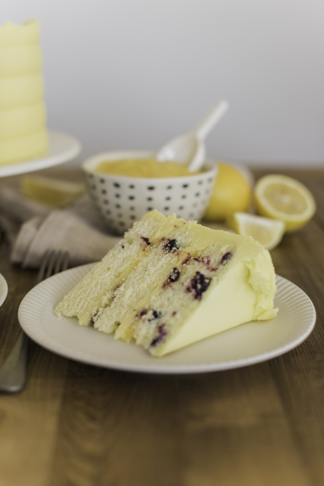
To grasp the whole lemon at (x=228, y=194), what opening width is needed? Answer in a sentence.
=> The span of the whole lemon at (x=228, y=194) from edge to edge is 5.4 cm.
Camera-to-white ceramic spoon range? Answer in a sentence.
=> From the lens, the white ceramic spoon is about 65.7 cm away.
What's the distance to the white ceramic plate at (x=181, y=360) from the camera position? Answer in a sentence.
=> The range from the camera to the white ceramic plate at (x=181, y=360) is 42.0 cm.
